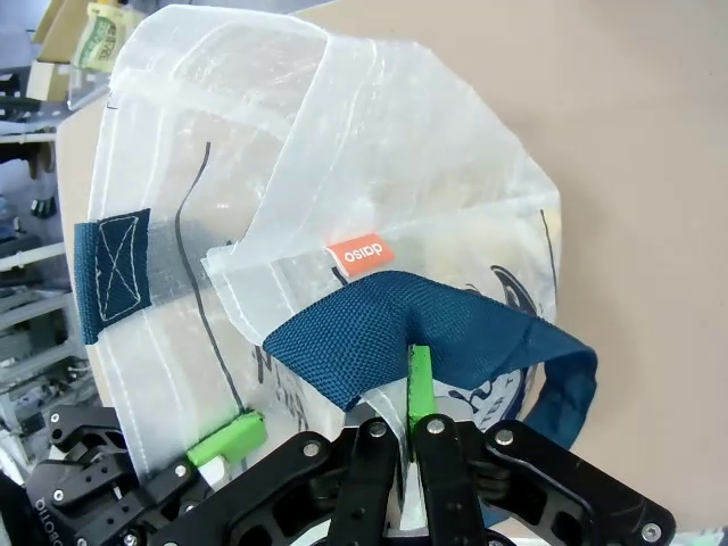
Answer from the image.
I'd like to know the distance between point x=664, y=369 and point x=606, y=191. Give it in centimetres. My estimate is 18.0 centimetres.
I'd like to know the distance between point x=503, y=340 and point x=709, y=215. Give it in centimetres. My estimate is 29.7 centimetres.
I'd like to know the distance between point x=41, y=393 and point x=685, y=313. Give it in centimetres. My estimate is 253.2 centimetres.
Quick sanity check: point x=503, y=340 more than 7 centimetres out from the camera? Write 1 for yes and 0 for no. 1
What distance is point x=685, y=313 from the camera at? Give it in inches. About 11.8 inches from the camera.
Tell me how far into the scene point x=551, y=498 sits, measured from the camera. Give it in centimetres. Point x=551, y=498 sits about 8.4 centimetres away.
